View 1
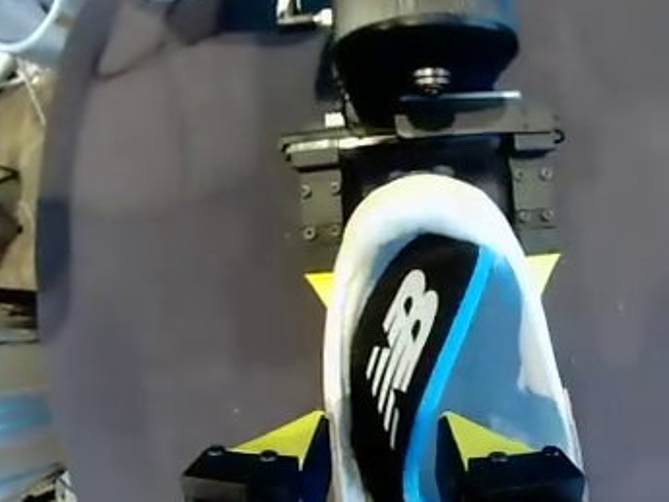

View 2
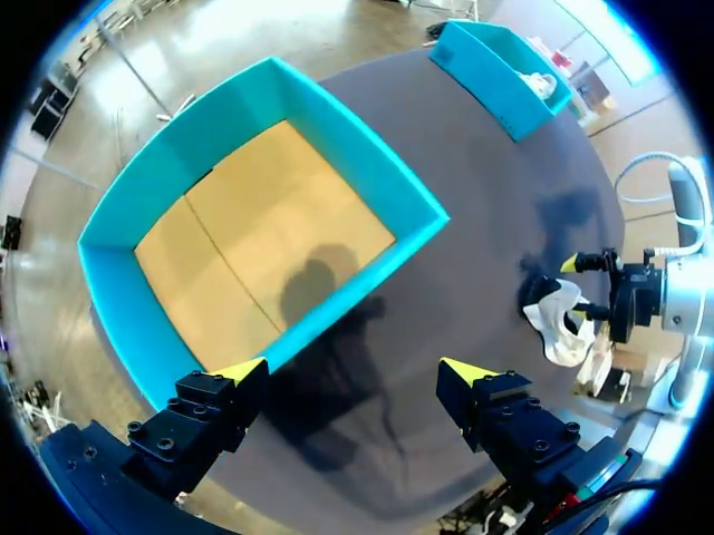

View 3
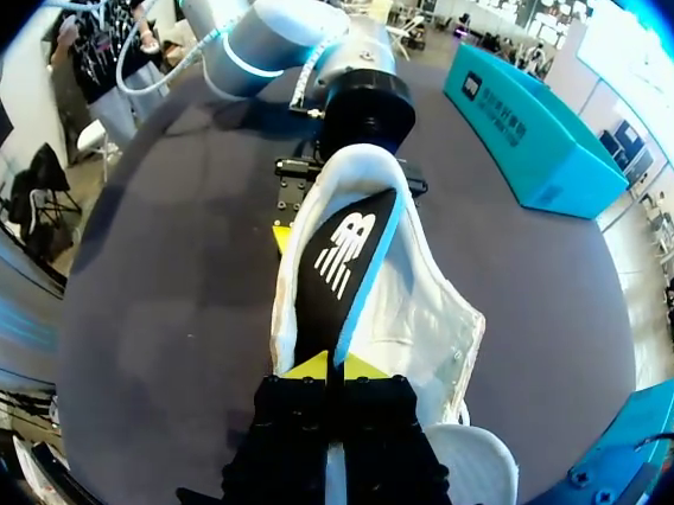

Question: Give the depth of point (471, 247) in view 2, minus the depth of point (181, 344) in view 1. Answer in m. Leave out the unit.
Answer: 0.095

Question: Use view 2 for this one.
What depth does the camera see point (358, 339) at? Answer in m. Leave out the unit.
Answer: 0.329

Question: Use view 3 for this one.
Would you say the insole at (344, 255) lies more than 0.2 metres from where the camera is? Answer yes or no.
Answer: No

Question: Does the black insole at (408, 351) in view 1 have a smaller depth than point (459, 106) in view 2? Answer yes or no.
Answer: Yes

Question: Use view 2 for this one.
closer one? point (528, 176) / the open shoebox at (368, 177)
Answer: open shoebox at (368, 177)

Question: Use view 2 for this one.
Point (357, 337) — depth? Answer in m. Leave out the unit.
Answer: 0.329

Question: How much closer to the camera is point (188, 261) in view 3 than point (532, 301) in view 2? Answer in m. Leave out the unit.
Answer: 0.140

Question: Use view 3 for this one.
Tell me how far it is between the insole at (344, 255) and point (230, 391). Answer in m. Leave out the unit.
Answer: 0.147

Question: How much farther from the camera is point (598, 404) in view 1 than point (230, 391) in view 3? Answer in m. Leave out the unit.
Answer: 0.026

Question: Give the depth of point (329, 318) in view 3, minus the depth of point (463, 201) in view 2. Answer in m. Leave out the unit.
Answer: -0.253

